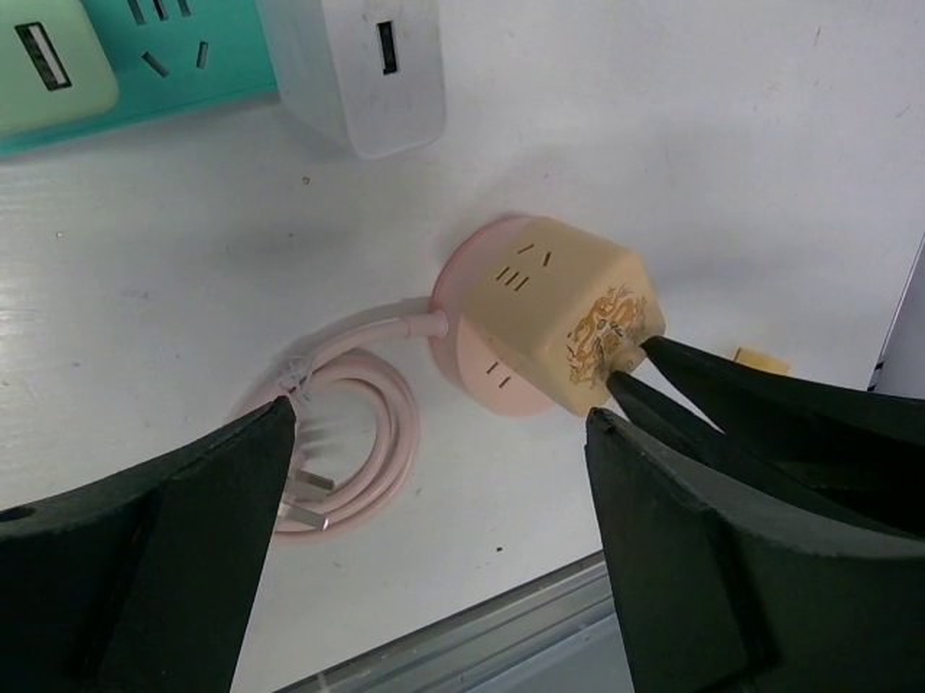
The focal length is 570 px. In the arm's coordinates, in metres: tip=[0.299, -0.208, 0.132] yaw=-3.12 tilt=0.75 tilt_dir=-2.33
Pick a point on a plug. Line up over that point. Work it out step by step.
Plug: pixel (55, 72)
Spot straight below the gripper: (297, 303)
Error right in the picture ≈ -0.068 m
Error up in the picture ≈ 0.082 m
Picture right, in the arm's axes = (cos(yaw), sin(yaw)) = (cos(-3.12), sin(-3.12)) = (-1.000, -0.022)
Picture up, in the arm's axes = (-sin(yaw), cos(yaw)) = (0.022, -1.000)
Move = error right * picture right + error up * picture up = -0.068 * (-1.000, -0.022) + 0.082 * (0.022, -1.000) = (0.070, -0.081) m
Target = tip + move = (0.299, -0.208) + (0.070, -0.081) = (0.369, -0.289) m
Distance to move = sqrt(0.070^2 + (-0.081)^2) = 0.107 m
Lined up before moving (within 0.02 m)? 0.107 >= 0.02, so no
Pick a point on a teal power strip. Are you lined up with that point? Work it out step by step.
Teal power strip: pixel (181, 54)
Spot straight below the gripper: (297, 303)
Error right in the picture ≈ -0.037 m
Error up in the picture ≈ 0.092 m
Picture right, in the arm's axes = (cos(yaw), sin(yaw)) = (cos(-3.12), sin(-3.12)) = (-1.000, -0.022)
Picture up, in the arm's axes = (-sin(yaw), cos(yaw)) = (0.022, -1.000)
Move = error right * picture right + error up * picture up = -0.037 * (-1.000, -0.022) + 0.092 * (0.022, -1.000) = (0.039, -0.091) m
Target = tip + move = (0.299, -0.208) + (0.039, -0.091) = (0.338, -0.299) m
Distance to move = sqrt(0.039^2 + (-0.091)^2) = 0.099 m
Lined up (within 0.02 m)? 0.099 >= 0.02, so no
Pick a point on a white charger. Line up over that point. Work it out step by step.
White charger: pixel (357, 64)
Spot straight below the gripper: (297, 303)
Error right in the picture ≈ -0.004 m
Error up in the picture ≈ 0.086 m
Picture right, in the arm's axes = (cos(yaw), sin(yaw)) = (cos(-3.12), sin(-3.12)) = (-1.000, -0.022)
Picture up, in the arm's axes = (-sin(yaw), cos(yaw)) = (0.022, -1.000)
Move = error right * picture right + error up * picture up = -0.004 * (-1.000, -0.022) + 0.086 * (0.022, -1.000) = (0.006, -0.086) m
Target = tip + move = (0.299, -0.208) + (0.006, -0.086) = (0.305, -0.294) m
Distance to move = sqrt(0.006^2 + (-0.086)^2) = 0.086 m
Lined up before moving (within 0.02 m)? 0.086 >= 0.02, so no
